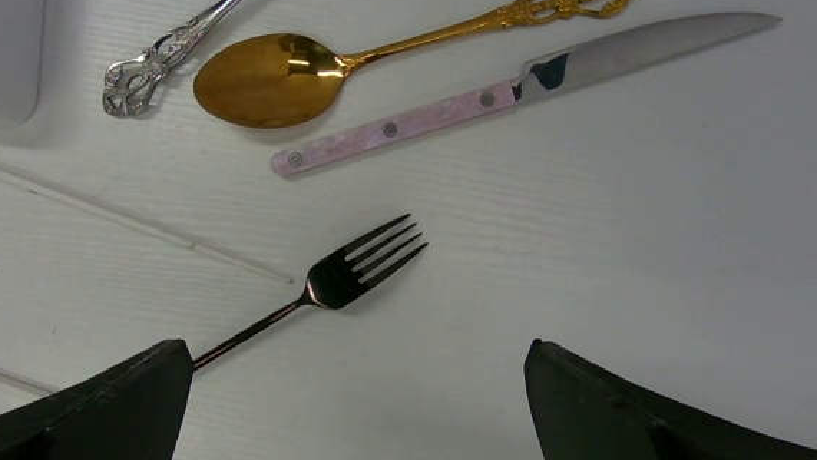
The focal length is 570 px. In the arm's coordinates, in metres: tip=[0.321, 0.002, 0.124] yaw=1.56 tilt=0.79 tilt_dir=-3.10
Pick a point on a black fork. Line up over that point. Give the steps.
Black fork: pixel (359, 274)
Going straight down, the gripper lands at: (372, 299)
Offset right in the image ≈ -0.005 m
Offset up in the image ≈ 0.014 m
Image right, in the arm's axes = (cos(yaw), sin(yaw)) = (cos(1.56), sin(1.56)) = (0.011, 1.000)
Image up, in the arm's axes = (-sin(yaw), cos(yaw)) = (-1.000, 0.011)
Move = offset right × image right + offset up × image up = -0.005 × (0.011, 1.000) + 0.014 × (-1.000, 0.011) = (-0.014, -0.005) m
New position = tip + move = (0.321, 0.002) + (-0.014, -0.005) = (0.307, -0.003) m
Length of the move = √((-0.014)² + (-0.005)²) = 0.015 m
Lined up already (within 0.02 m)? 0.015 < 0.02, so yes
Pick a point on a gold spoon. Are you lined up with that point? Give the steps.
Gold spoon: pixel (273, 76)
Going straight down, the gripper lands at: (372, 299)
Offset right in the image ≈ -0.041 m
Offset up in the image ≈ 0.101 m
Image right, in the arm's axes = (cos(yaw), sin(yaw)) = (cos(1.56), sin(1.56)) = (0.011, 1.000)
Image up, in the arm's axes = (-sin(yaw), cos(yaw)) = (-1.000, 0.011)
Move = offset right × image right + offset up × image up = -0.041 × (0.011, 1.000) + 0.101 × (-1.000, 0.011) = (-0.101, -0.040) m
New position = tip + move = (0.321, 0.002) + (-0.101, -0.040) = (0.220, -0.038) m
Length of the move = √((-0.101)² + (-0.040)²) = 0.109 m
Lined up (within 0.02 m)? 0.109 ≥ 0.02, so no
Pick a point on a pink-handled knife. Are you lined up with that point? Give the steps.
Pink-handled knife: pixel (516, 90)
Going straight down, the gripper lands at: (372, 299)
Offset right in the image ≈ 0.067 m
Offset up in the image ≈ 0.097 m
Image right, in the arm's axes = (cos(yaw), sin(yaw)) = (cos(1.56), sin(1.56)) = (0.011, 1.000)
Image up, in the arm's axes = (-sin(yaw), cos(yaw)) = (-1.000, 0.011)
Move = offset right × image right + offset up × image up = 0.067 × (0.011, 1.000) + 0.097 × (-1.000, 0.011) = (-0.096, 0.068) m
New position = tip + move = (0.321, 0.002) + (-0.096, 0.068) = (0.225, 0.070) m
Length of the move = √((-0.096)² + 0.068²) = 0.118 m
Lined up (within 0.02 m)? 0.118 ≥ 0.02, so no
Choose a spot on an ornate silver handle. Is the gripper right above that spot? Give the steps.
Ornate silver handle: pixel (172, 48)
Going straight down, the gripper lands at: (372, 299)
Offset right in the image ≈ -0.094 m
Offset up in the image ≈ 0.122 m
Image right, in the arm's axes = (cos(yaw), sin(yaw)) = (cos(1.56), sin(1.56)) = (0.011, 1.000)
Image up, in the arm's axes = (-sin(yaw), cos(yaw)) = (-1.000, 0.011)
Move = offset right × image right + offset up × image up = -0.094 × (0.011, 1.000) + 0.122 × (-1.000, 0.011) = (-0.123, -0.093) m
New position = tip + move = (0.321, 0.002) + (-0.123, -0.093) = (0.198, -0.091) m
Length of the move = √((-0.123)² + (-0.093)²) = 0.154 m
Lined up (within 0.02 m)? 0.154 ≥ 0.02, so no
